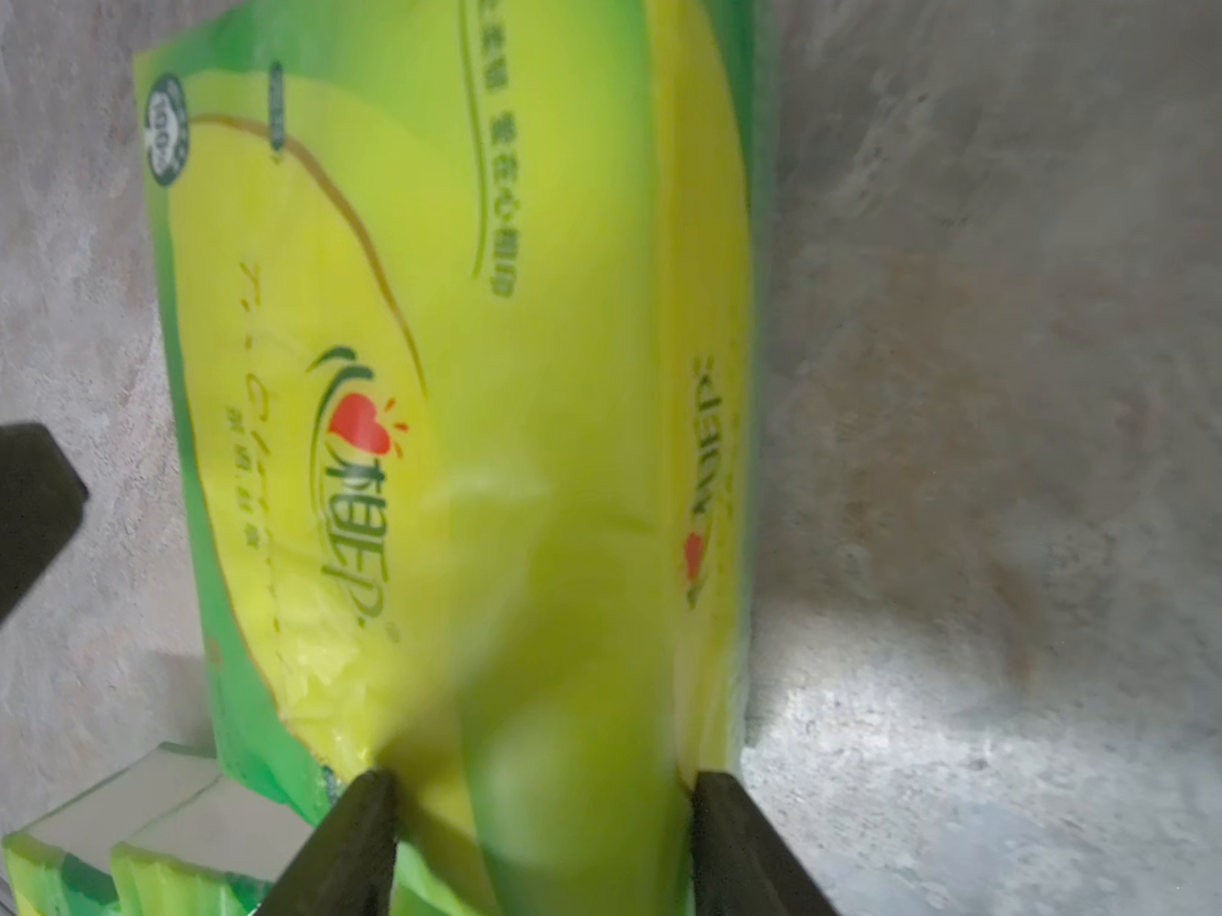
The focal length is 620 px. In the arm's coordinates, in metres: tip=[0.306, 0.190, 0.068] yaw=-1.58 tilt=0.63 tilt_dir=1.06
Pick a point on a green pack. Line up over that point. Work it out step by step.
Green pack: pixel (449, 294)
Going straight down, the gripper lands at: (544, 796)
Gap right in the image ≈ -0.006 m
Gap up in the image ≈ 0.070 m
Image right, in the arm's axes = (cos(yaw), sin(yaw)) = (cos(-1.58), sin(-1.58)) = (-0.009, -1.000)
Image up, in the arm's axes = (-sin(yaw), cos(yaw)) = (1.000, -0.009)
Move = gap right · image right + gap up · image up = -0.006 · (-0.009, -1.000) + 0.070 · (1.000, -0.009) = (0.070, 0.005) m
New position = tip + move = (0.306, 0.190) + (0.070, 0.005) = (0.376, 0.195) m
Distance to move = √(0.070² + 0.005²) = 0.070 m
Lined up to begin with (within 0.02 m)? 0.070 ≥ 0.02, so no
